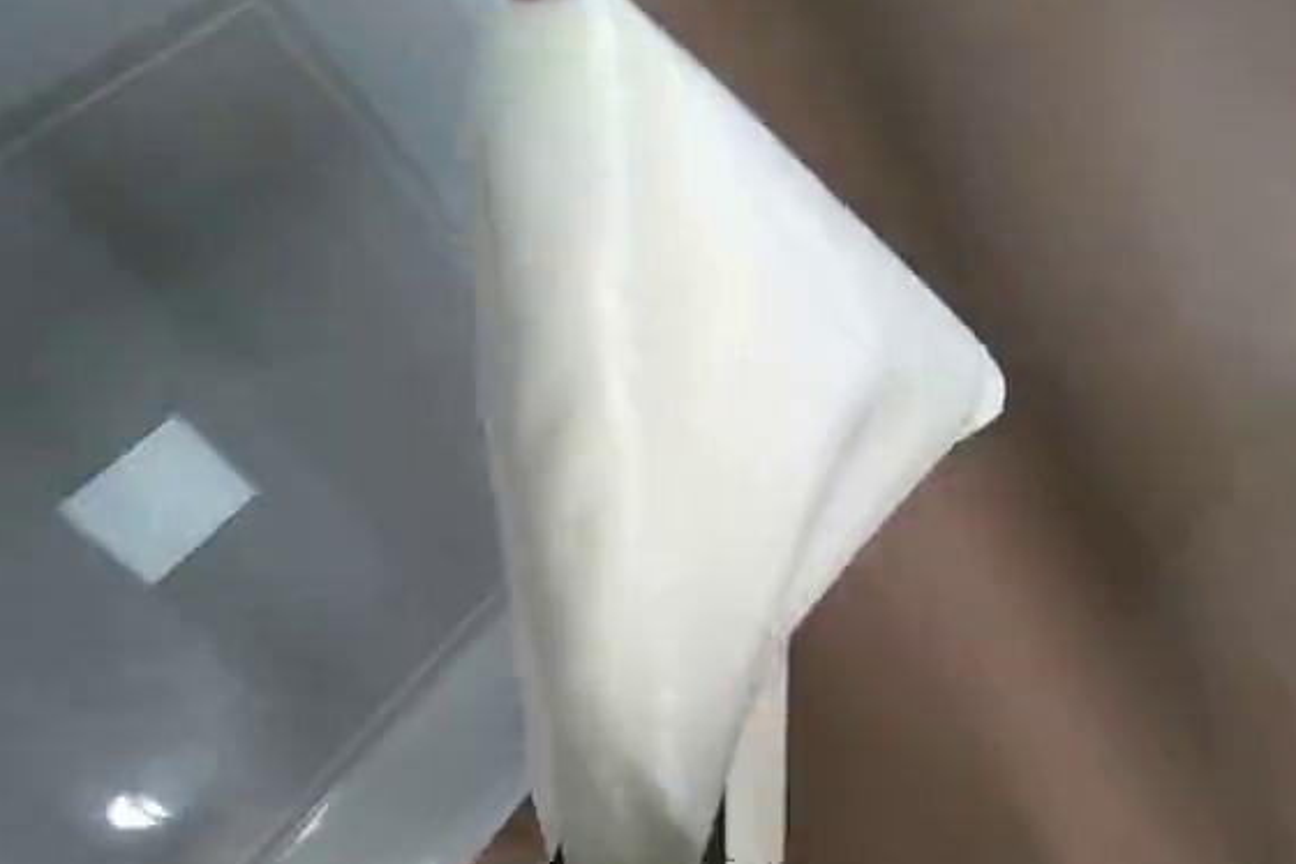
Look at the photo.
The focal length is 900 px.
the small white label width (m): 0.047
